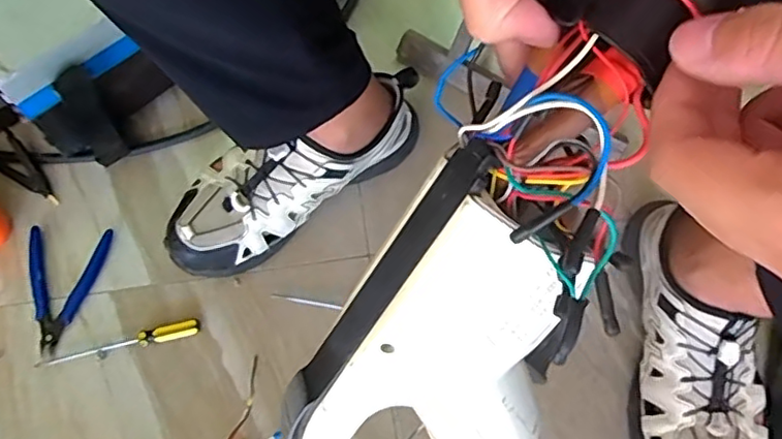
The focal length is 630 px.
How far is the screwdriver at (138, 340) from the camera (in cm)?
57.9
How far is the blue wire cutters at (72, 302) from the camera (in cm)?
59.5
